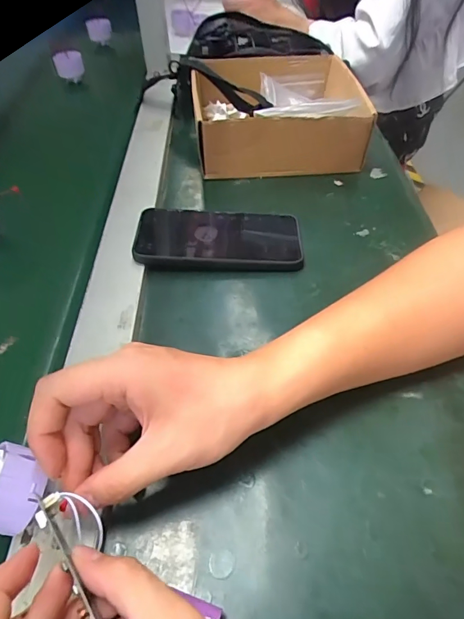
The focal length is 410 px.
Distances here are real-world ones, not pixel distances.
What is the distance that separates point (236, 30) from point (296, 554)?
2.231 ft

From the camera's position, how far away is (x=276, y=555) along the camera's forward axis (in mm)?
234

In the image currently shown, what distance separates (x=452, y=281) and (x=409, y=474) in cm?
13.6

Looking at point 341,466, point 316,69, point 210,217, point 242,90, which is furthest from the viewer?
point 316,69

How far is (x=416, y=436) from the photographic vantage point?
0.280m

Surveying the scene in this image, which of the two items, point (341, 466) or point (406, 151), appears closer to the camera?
point (341, 466)

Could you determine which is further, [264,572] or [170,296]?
[170,296]

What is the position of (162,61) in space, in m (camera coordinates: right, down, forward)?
(-0.115, -0.411, 0.673)

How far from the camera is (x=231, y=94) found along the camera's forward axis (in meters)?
0.522

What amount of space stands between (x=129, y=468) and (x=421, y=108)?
959mm

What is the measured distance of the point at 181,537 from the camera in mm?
238

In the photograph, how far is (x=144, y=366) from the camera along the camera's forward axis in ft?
0.707

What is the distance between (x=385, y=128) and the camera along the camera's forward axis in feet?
2.896

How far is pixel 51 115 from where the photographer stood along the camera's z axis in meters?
0.676

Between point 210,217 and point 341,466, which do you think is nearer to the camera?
point 341,466

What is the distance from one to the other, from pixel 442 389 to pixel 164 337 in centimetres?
22.0

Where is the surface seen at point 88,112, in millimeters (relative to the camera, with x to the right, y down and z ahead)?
(-237, -324, 669)

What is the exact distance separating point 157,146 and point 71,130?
0.901ft

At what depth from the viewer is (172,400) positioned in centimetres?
21.9

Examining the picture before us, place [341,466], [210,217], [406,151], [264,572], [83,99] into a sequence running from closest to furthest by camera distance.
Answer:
1. [264,572]
2. [341,466]
3. [210,217]
4. [83,99]
5. [406,151]

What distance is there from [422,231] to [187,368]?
0.314 metres

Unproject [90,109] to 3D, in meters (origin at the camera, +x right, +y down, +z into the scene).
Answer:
(-0.234, -0.330, 0.668)

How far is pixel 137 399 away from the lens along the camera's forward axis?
216 mm
